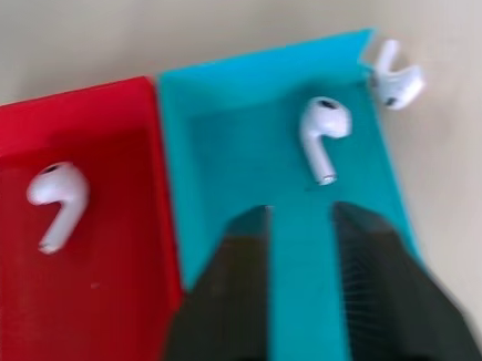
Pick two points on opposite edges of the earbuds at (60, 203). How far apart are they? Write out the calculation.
True size ~ 2.8 cm
Endpoints: (51, 165), (68, 237)
Size in the image = sqrt((68 - 51)**2 + (237 - 165)**2) = 74 px
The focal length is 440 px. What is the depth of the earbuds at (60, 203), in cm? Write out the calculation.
Distance = focal length * true size / size in the image = 440 * 2.8 / 74 = 16.6 cm
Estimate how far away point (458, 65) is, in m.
0.186
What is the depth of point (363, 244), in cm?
7.6
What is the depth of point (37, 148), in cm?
17.6
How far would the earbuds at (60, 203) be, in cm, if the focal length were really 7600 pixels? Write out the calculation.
Distance = focal length * true size / size in the image = 7600 * 2.8 / 74 = 287.6 cm
